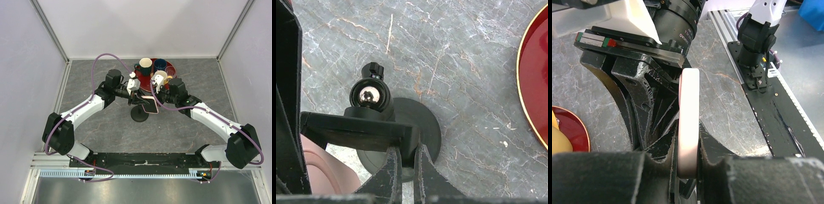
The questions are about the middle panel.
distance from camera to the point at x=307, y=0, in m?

About 0.415 metres from the camera.

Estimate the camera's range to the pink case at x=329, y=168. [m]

0.145 metres.

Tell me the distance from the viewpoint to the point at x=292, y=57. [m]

Roughly 0.106 metres from the viewpoint.

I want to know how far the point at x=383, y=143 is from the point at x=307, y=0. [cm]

Straight line: 36.7 centimetres.

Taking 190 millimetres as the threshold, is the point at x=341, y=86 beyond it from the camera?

yes

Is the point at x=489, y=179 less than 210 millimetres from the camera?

no

